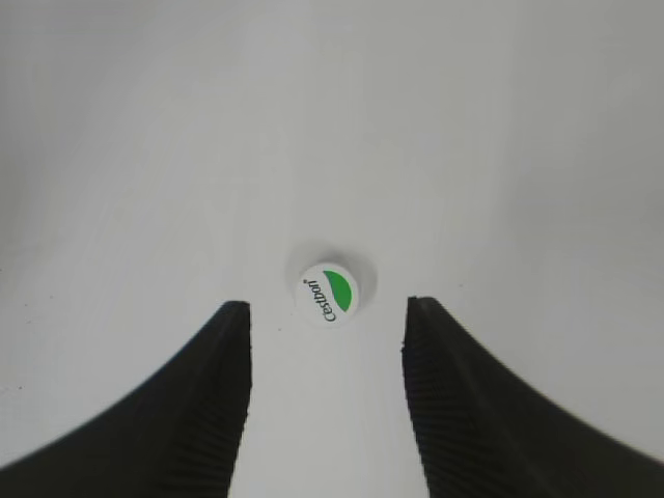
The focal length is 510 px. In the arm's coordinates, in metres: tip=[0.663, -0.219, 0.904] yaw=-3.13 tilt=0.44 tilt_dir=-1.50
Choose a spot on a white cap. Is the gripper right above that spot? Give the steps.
White cap: at (326, 289)
Where the gripper would land: (332, 291)
Offset right in the image ≈ -0.002 m
Offset up in the image ≈ 0.001 m
Image right, in the arm's axes = (cos(yaw), sin(yaw)) = (cos(-3.13), sin(-3.13)) = (-1.000, -0.012)
Image up, in the arm's axes = (-sin(yaw), cos(yaw)) = (0.012, -1.000)
Move = offset right × image right + offset up × image up = -0.002 × (-1.000, -0.012) + 0.001 × (0.012, -1.000) = (0.002, -0.001) m
Goal = tip + move = (0.663, -0.219) + (0.002, -0.001) = (0.665, -0.220) m
Distance to move = √(0.002² + (-0.001)²) = 0.002 m
Lined up (within 0.02 m)? 0.002 < 0.02, so yes
